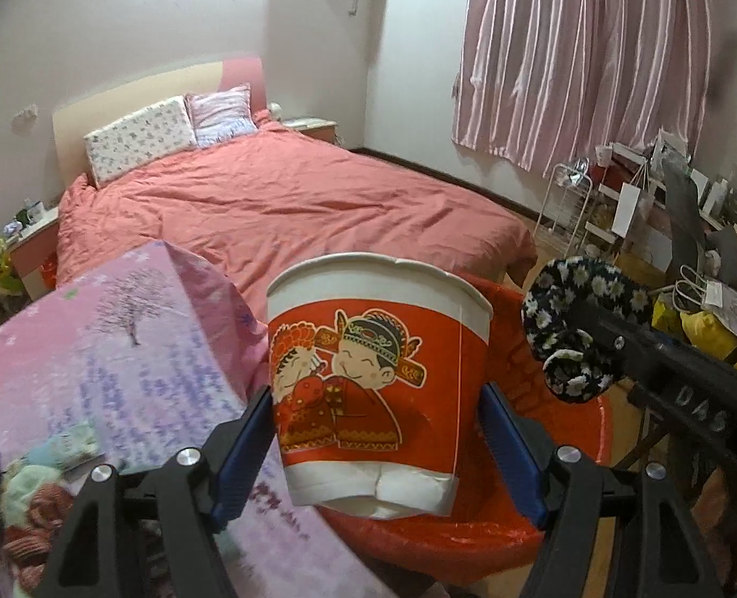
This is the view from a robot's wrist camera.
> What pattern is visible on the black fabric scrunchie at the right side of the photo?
The black fabric has a pattern of white daisy-like flowers.
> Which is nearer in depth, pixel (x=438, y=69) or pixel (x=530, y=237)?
Pretty sure it's pixel (x=530, y=237).
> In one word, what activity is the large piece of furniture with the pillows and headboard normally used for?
Sleeping
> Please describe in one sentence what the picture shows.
A gripper holds a red and white paper cup decorated with cartoon figures in a bedroom that contains a bed with a coral-pink cover, pink curtains and a cluttered shelf.
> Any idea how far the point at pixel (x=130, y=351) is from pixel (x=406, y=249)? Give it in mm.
About 674 mm.
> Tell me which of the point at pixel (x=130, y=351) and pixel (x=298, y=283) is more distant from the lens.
The point at pixel (x=130, y=351).
